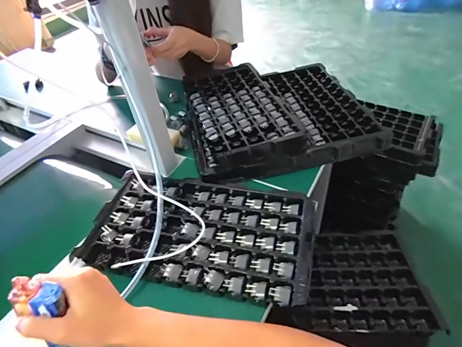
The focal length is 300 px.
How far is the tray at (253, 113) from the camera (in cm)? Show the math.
Edge pixels: (195, 157), (305, 128)
Real size ≈ 26.8 cm
Apparent size = √((305 − 195)² + (157 − 128)²) = 114 px
Depth = focal length × real size / apparent size = 300 × 26.8 / 114 = 70.5 cm
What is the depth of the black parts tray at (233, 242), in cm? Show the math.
Edge pixels: (71, 252), (309, 282)
Real size ≈ 40.0 cm
Apparent size = √((309 − 71)² + (282 − 252)²) = 240 px
Depth = focal length × real size / apparent size = 300 × 40.0 / 240 = 50.0 cm
